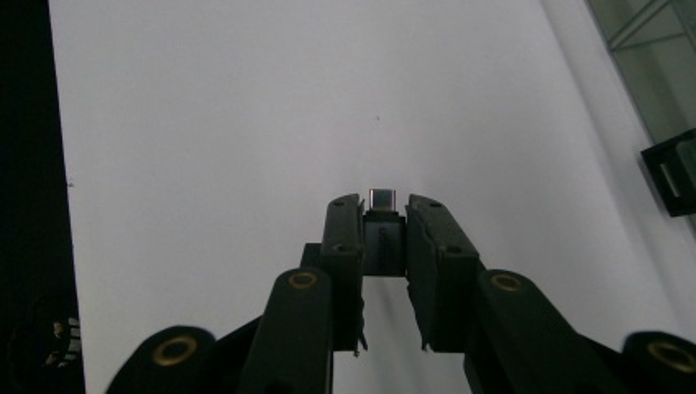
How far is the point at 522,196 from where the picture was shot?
139mm

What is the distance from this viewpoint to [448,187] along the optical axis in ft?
0.461

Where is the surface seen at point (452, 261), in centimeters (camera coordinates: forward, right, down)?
(6.7, 2.0, 1.2)

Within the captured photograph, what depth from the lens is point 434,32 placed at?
0.510ft

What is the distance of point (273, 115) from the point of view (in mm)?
150

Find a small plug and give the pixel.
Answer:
(381,201)

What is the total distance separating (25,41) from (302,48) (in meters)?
0.130

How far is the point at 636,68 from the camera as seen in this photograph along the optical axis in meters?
0.144

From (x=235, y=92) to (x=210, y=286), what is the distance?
0.266 ft

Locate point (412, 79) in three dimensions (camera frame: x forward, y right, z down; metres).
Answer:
(0.151, 0.028, -0.050)

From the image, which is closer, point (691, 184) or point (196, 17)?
point (691, 184)

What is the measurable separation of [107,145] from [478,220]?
15.6cm

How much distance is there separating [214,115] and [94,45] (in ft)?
0.227

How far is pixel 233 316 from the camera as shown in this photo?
0.134 m

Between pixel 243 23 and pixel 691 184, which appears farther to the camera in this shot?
pixel 243 23

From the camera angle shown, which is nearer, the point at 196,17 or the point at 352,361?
the point at 352,361

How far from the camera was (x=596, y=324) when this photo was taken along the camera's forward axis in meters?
0.128

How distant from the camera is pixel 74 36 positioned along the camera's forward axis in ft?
0.535
